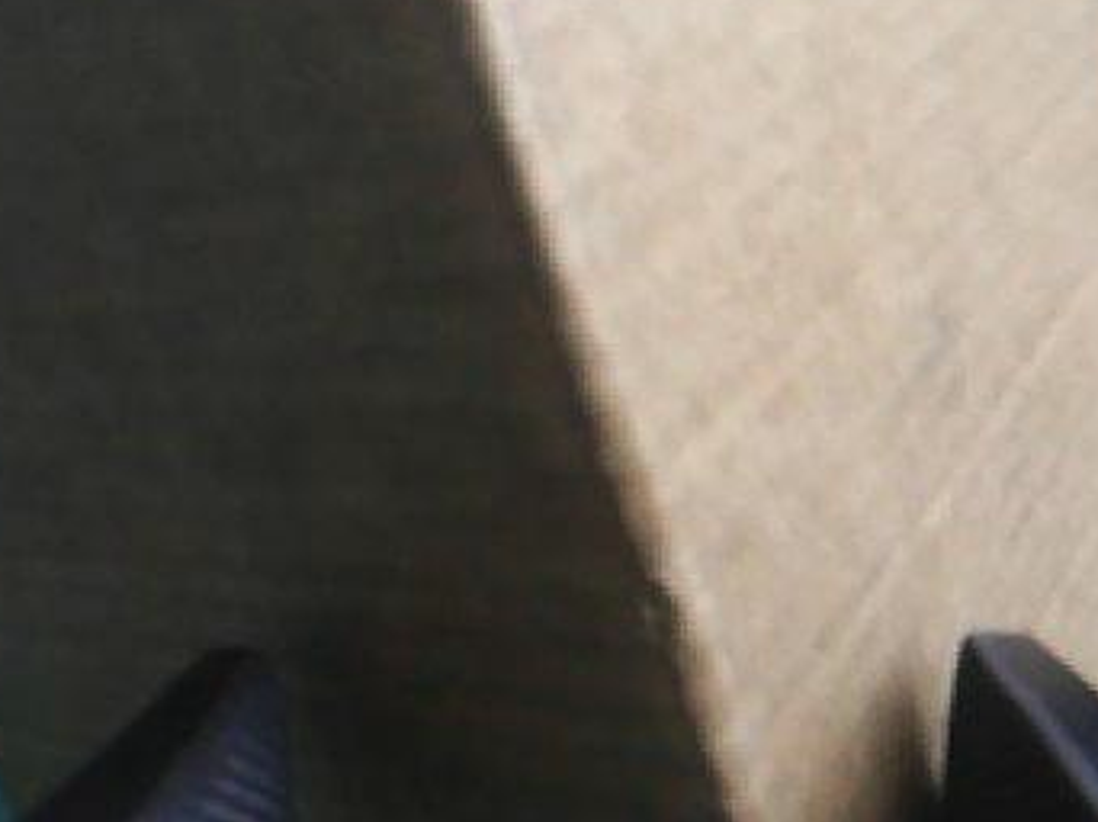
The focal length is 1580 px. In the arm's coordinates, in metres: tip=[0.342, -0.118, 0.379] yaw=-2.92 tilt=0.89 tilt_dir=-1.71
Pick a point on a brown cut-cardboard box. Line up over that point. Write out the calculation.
Brown cut-cardboard box: pixel (444, 174)
Going straight down, the gripper lands at: (626, 753)
Error right in the image ≈ -0.026 m
Error up in the image ≈ 0.024 m
Image right, in the arm's axes = (cos(yaw), sin(yaw)) = (cos(-2.92), sin(-2.92)) = (-0.976, -0.220)
Image up, in the arm's axes = (-sin(yaw), cos(yaw)) = (0.220, -0.976)
Move = error right × image right + error up × image up = -0.026 × (-0.976, -0.220) + 0.024 × (0.220, -0.976) = (0.031, -0.018) m
Goal = tip + move = (0.342, -0.118) + (0.031, -0.018) = (0.373, -0.136) m
Distance to move = √(0.031² + (-0.018)²) = 0.036 m
Lined up already (within 0.02 m)? 0.036 ≥ 0.02, so no
